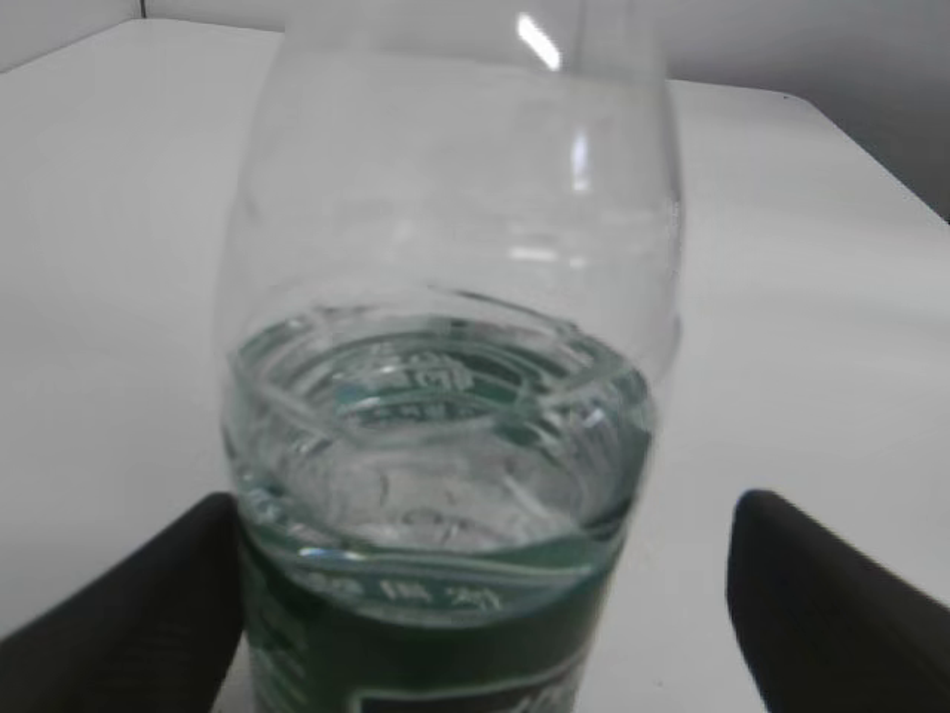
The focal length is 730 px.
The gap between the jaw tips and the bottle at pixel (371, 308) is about 18 centimeters.
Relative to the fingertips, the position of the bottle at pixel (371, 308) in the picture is higher.
